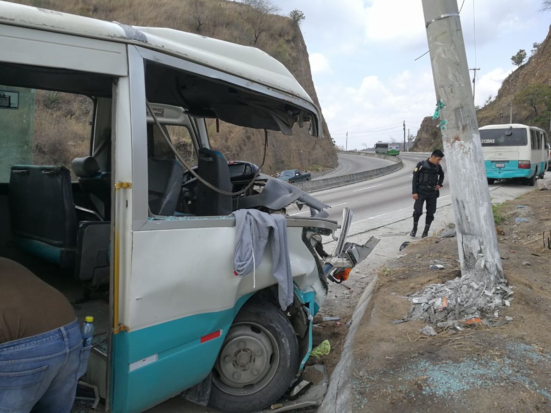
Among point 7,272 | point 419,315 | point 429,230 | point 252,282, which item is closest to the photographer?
point 7,272

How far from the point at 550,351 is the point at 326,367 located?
173 cm

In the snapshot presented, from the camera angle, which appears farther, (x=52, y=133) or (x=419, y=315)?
(x=52, y=133)

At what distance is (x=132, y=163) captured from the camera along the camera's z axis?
2289mm

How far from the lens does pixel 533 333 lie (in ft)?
11.2

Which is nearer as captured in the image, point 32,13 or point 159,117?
point 32,13

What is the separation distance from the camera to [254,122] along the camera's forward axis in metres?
4.17

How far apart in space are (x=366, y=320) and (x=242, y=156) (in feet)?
97.0

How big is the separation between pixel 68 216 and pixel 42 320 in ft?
5.64

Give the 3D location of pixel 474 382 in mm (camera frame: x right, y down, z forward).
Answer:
(1332, 1182, 2857)

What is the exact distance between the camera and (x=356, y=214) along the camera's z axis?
1277 centimetres

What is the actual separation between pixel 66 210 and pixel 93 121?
1413 millimetres

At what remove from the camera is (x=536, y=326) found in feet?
11.6

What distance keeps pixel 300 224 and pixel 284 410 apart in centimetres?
137

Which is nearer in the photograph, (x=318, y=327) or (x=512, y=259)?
(x=318, y=327)

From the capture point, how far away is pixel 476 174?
417cm

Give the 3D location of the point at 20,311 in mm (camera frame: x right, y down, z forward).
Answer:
(-1054, 434, 1765)

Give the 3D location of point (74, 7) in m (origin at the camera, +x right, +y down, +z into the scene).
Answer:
(-17.56, -17.44, 37.31)

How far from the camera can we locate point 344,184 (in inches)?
980

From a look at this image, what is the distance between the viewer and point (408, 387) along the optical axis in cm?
291

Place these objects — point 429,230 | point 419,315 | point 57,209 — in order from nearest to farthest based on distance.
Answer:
point 57,209, point 419,315, point 429,230

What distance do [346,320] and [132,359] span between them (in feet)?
10.00

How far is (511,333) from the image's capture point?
3424 millimetres
